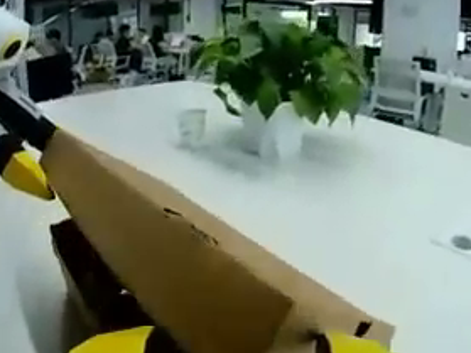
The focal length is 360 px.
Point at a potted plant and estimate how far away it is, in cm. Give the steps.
Location: (282, 76)
Edges: (254, 21), (314, 123)
Span in the image = sqrt((314 - 254)^2 + (123 - 21)^2) = 118 px
Physical span ≈ 23.7 cm
Distance = focal length * physical span / span in the image = 360 * 23.7 / 118 = 72.3 cm
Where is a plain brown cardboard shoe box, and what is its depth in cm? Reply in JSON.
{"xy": [144, 255], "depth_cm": 14.1}
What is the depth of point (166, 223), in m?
0.144
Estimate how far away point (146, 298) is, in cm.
12.9
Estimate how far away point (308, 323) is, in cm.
10.3
